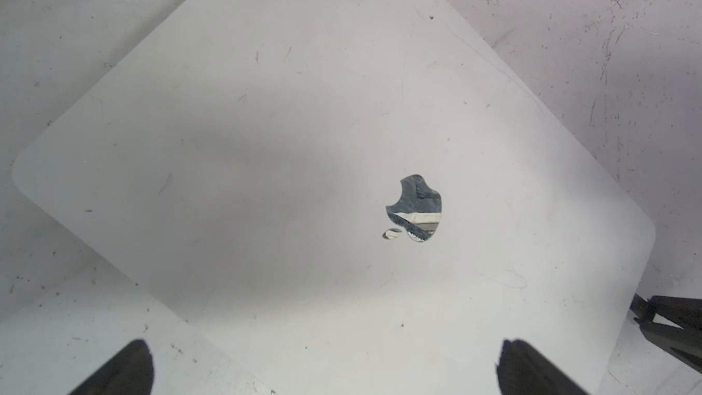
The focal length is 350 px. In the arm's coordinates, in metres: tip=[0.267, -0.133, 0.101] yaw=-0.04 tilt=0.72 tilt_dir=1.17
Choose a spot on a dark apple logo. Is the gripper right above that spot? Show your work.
Dark apple logo: pixel (414, 213)
Going straight down, the gripper lands at: (287, 310)
Offset right in the picture ~ 0.066 m
Offset up in the picture ~ 0.043 m
Picture right, in the arm's axes = (cos(yaw), sin(yaw)) = (cos(-0.04), sin(-0.04)) = (0.999, -0.040)
Picture up, in the arm's axes = (-sin(yaw), cos(yaw)) = (0.040, 0.999)
Move = offset right * picture right + offset up * picture up = 0.066 * (0.999, -0.040) + 0.043 * (0.040, 0.999) = (0.068, 0.040) m
Target = tip + move = (0.267, -0.133) + (0.068, 0.040) = (0.335, -0.093) m
Distance to move = sqrt(0.068**2 + 0.040**2) = 0.079 m
Lined up (within 0.02 m)? 0.079 >= 0.02, so no
